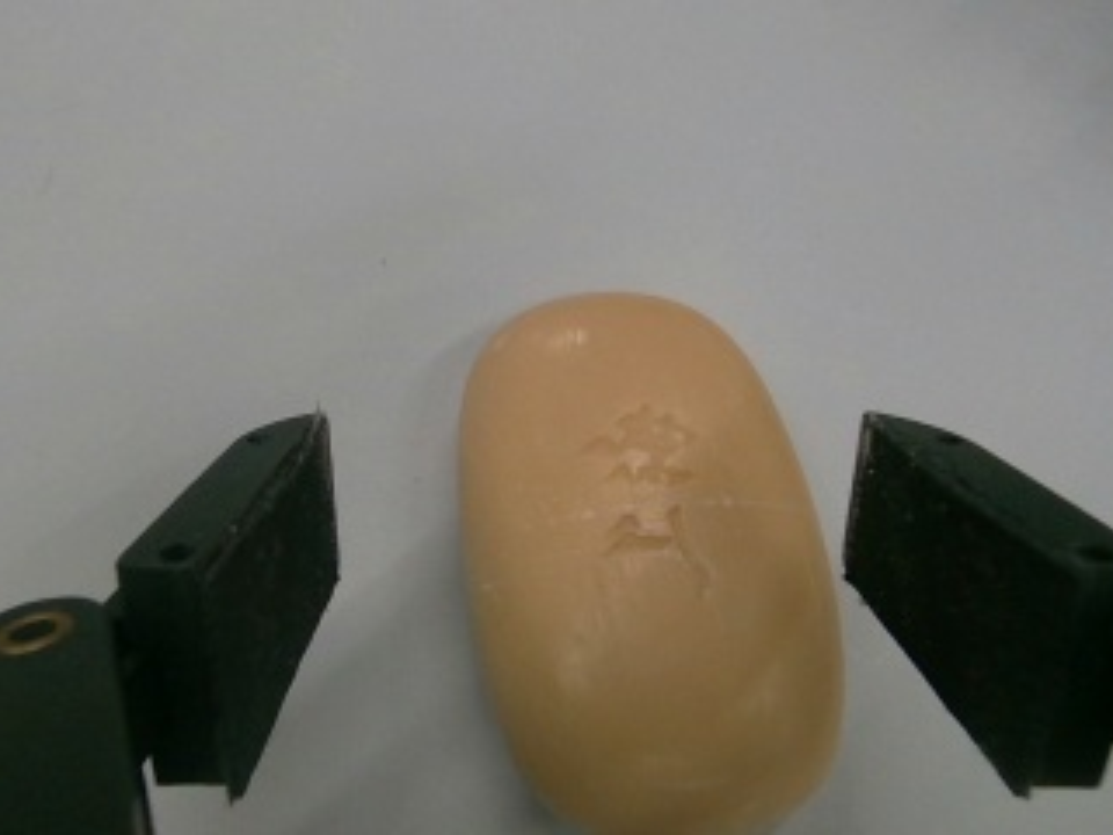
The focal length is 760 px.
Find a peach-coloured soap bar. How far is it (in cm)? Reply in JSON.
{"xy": [648, 565], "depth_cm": 11.0}
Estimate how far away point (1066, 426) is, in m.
0.15
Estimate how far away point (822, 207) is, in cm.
18.0
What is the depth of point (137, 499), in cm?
13.8
